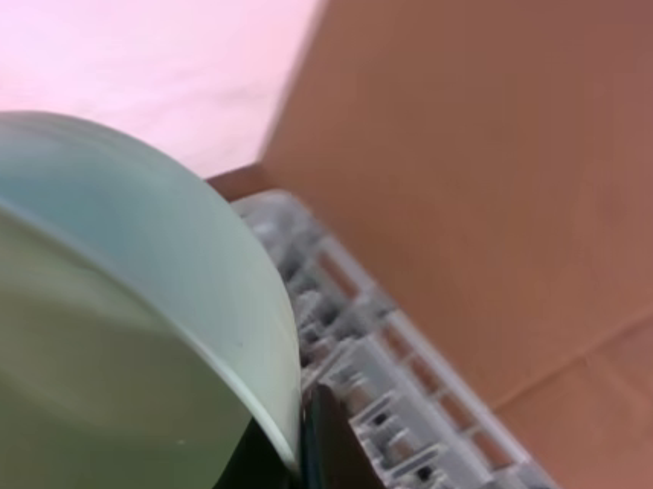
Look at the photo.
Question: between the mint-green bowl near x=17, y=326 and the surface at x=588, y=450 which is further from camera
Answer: the surface at x=588, y=450

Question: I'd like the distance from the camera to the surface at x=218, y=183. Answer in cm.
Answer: approximately 61.7cm

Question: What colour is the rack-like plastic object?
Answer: The rack-like object is light grey.

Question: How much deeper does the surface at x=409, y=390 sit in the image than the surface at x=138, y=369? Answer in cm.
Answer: approximately 31.9cm

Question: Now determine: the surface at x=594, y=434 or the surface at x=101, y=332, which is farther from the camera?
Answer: the surface at x=594, y=434

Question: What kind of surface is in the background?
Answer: A plain brown surface

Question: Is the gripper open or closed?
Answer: It looks closed

